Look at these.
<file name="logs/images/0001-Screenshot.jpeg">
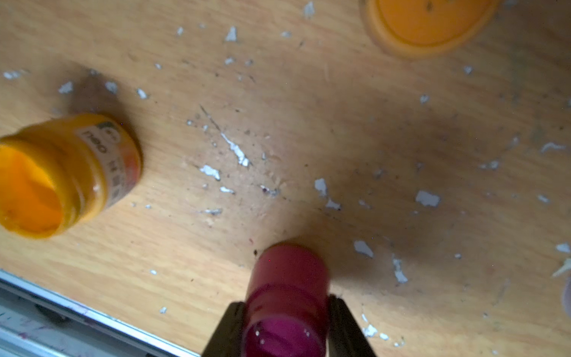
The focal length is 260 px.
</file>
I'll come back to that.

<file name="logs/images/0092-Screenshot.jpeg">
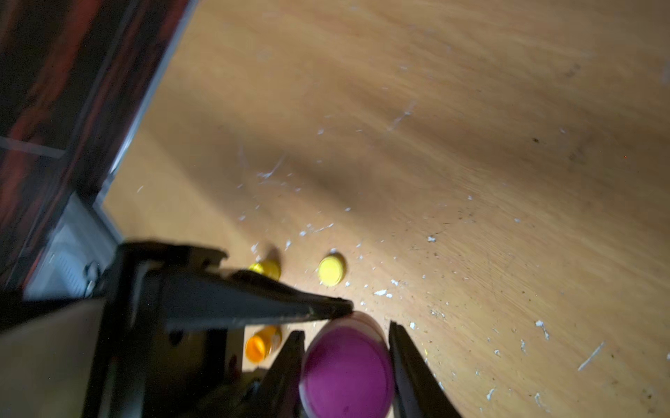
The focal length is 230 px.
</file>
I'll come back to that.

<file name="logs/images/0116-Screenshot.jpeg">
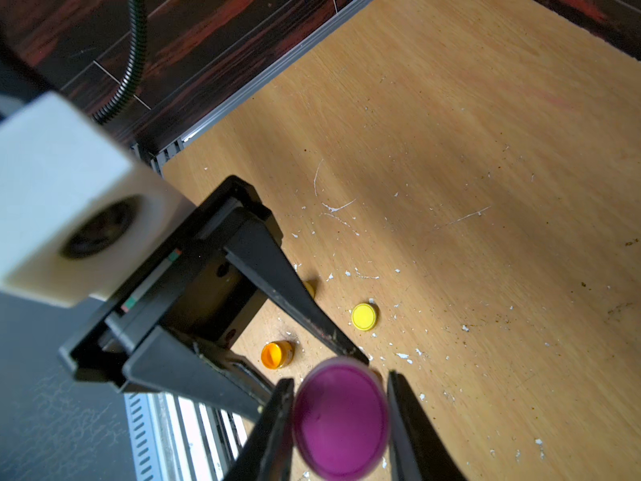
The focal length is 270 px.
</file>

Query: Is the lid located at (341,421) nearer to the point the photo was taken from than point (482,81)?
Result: yes
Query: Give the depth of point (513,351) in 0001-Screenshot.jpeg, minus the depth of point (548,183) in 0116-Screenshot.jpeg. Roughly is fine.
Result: -0.22 metres
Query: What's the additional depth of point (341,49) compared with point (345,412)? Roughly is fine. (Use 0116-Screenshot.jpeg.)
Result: roughly 0.44 metres
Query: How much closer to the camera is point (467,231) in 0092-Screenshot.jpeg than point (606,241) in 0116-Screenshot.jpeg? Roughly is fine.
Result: 0.05 metres
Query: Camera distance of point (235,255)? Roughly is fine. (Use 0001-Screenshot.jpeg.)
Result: roughly 0.11 metres
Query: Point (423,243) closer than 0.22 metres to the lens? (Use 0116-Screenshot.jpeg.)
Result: no
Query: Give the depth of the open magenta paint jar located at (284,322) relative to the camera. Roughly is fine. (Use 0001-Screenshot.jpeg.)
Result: roughly 0.08 metres
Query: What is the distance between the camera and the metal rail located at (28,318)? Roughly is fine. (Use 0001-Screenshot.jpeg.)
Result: roughly 0.16 metres
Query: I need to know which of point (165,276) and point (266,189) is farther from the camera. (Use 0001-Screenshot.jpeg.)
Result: point (165,276)
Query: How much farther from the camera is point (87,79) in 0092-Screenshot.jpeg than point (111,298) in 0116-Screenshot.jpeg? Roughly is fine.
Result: 0.34 metres
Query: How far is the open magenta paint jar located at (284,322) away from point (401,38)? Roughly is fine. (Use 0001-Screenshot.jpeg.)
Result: roughly 0.08 metres
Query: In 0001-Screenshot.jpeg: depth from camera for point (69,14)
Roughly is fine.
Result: roughly 0.08 metres
